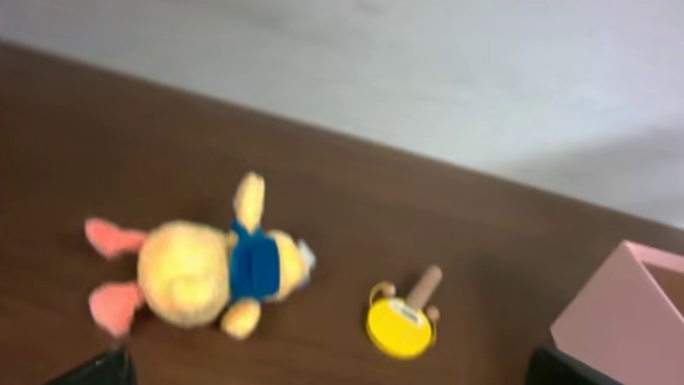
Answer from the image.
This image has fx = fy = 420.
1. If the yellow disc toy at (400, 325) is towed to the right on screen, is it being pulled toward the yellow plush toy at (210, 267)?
No.
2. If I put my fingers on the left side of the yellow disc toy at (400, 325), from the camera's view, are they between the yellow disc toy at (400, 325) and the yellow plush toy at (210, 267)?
Yes.
